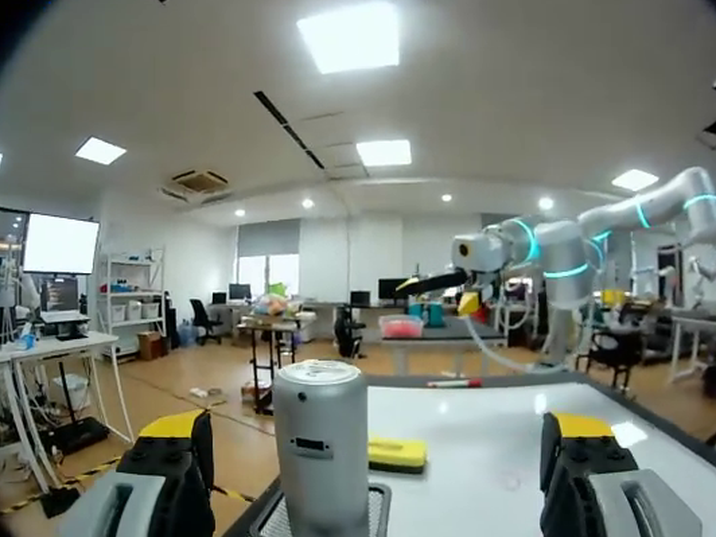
Query: Find the distance between the eraser @ <400, 455> and the camera. Give it in m. Round it.
Result: 0.3 m
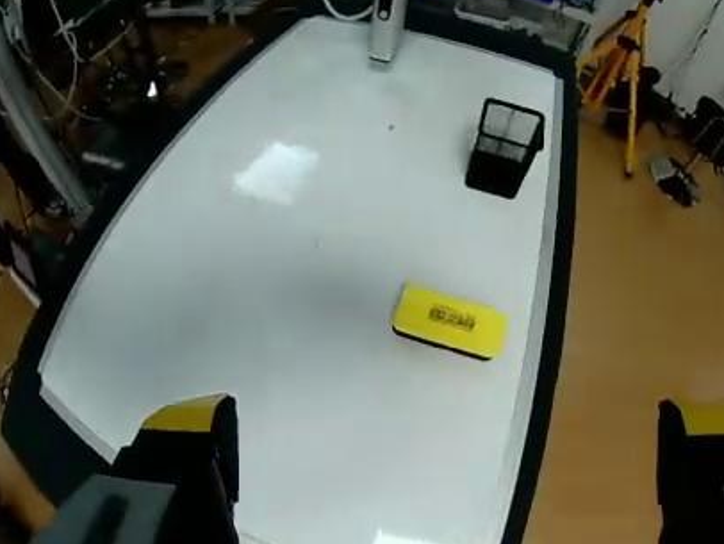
Query: Find the distance between point <339, 175> and the camera. Give it in m. Round it.
Result: 0.5 m
